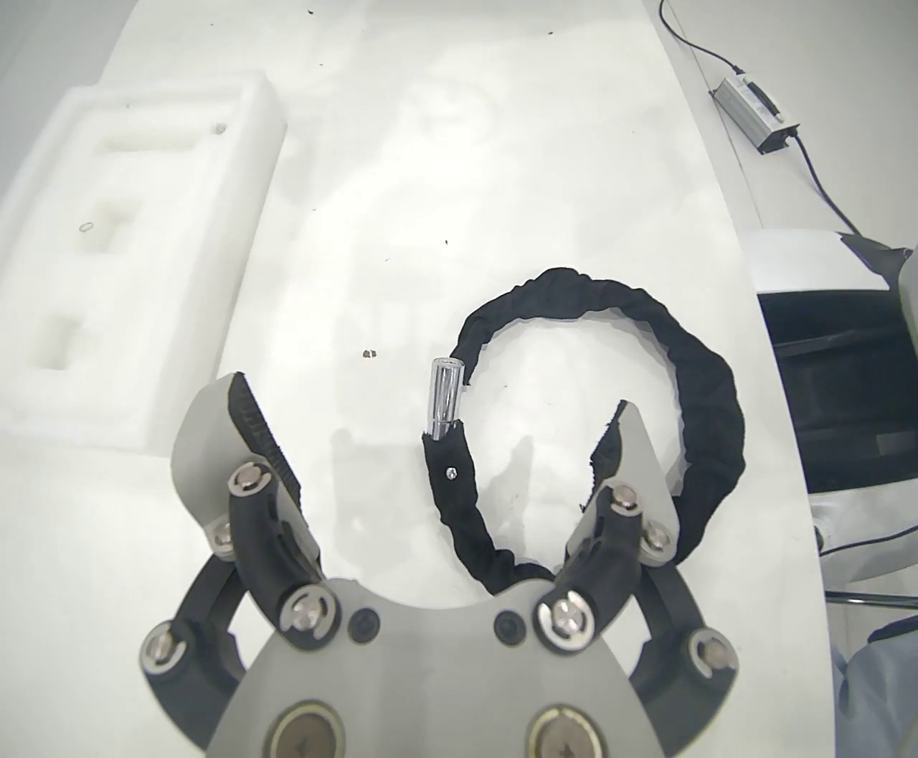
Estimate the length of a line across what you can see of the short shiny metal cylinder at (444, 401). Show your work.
Real span ~ 4.7 cm
Opposite edges: (441, 438), (448, 358)
Span in pixels = sqrt((448 - 441)**2 + (438 - 358)**2) = 80 px
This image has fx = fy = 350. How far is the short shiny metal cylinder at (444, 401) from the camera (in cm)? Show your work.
Depth = focal length * real span / span in pixels = 350 * 4.7 / 80 = 20.6 cm
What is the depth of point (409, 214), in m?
0.270
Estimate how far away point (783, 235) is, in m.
0.551
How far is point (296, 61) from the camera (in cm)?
31.8
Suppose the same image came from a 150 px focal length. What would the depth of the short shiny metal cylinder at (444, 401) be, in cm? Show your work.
Depth = focal length * real span / span in pixels = 150 * 4.7 / 80 = 8.8 cm
